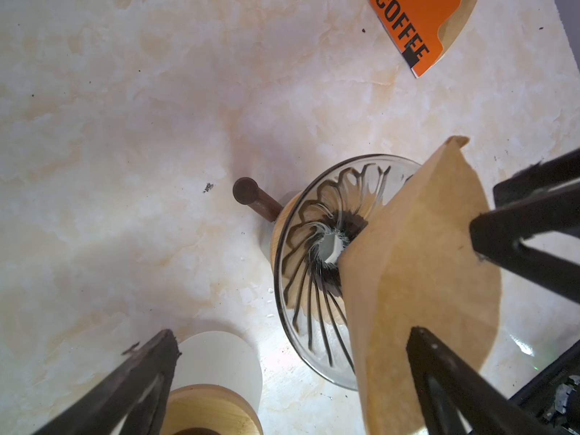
Depth to the spot at (x=389, y=65), please. [inches] Digits only. 11.9
Please tell me the depth of the dripper at (x=306, y=210) as seen from the camera. [inches] Digits only. 4.8
Guess how far the spot at (x=498, y=282) is from the lens. [inches] Digits only. 4.3
Which sits further from the lens, the spot at (x=573, y=401) or the spot at (x=75, y=209)? spot at (x=573, y=401)
How far away does the spot at (x=136, y=226) sit from the point where this was shot in inches? Digits only. 9.8
